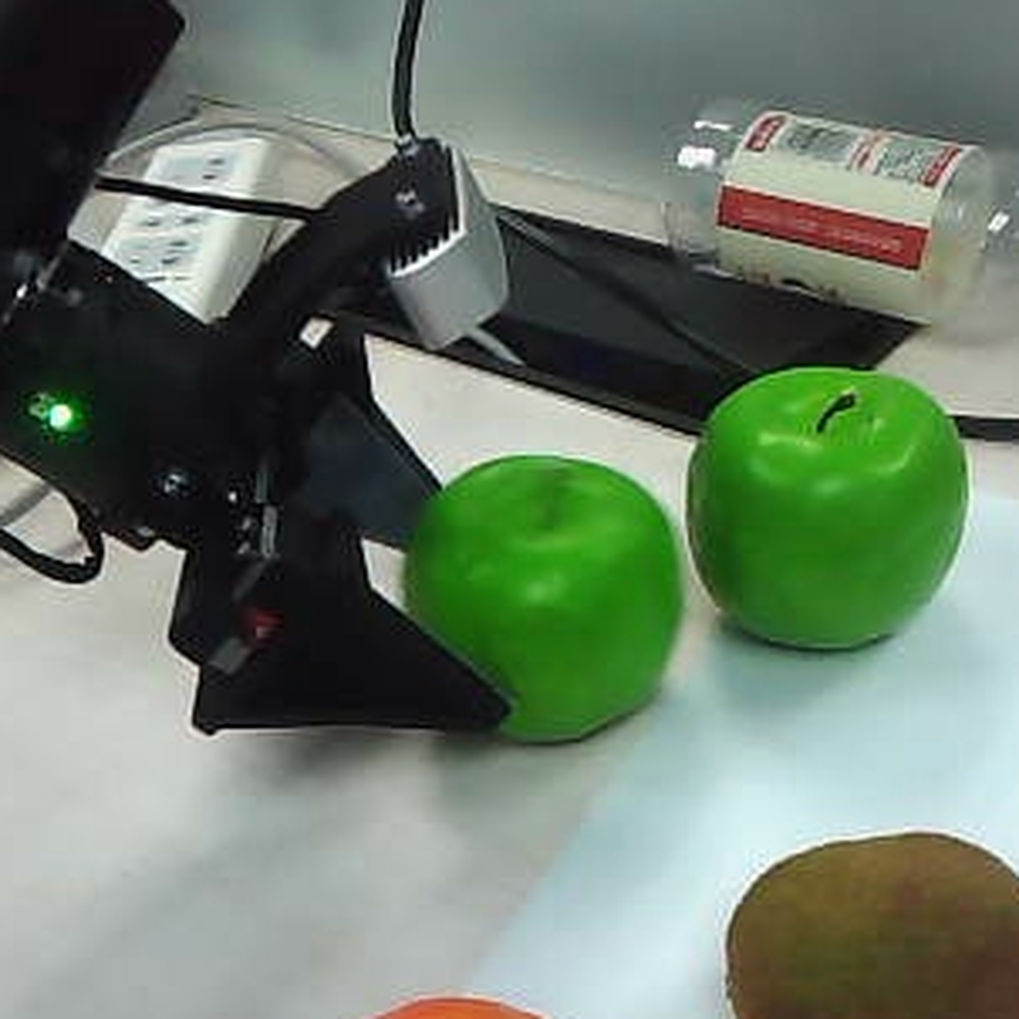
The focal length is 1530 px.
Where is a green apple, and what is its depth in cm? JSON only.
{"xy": [828, 470], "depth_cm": 41.4}
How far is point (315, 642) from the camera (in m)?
0.392
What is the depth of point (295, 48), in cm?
79.1
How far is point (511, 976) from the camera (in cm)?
38.6
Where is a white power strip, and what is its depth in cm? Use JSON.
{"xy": [190, 251], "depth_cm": 62.7}
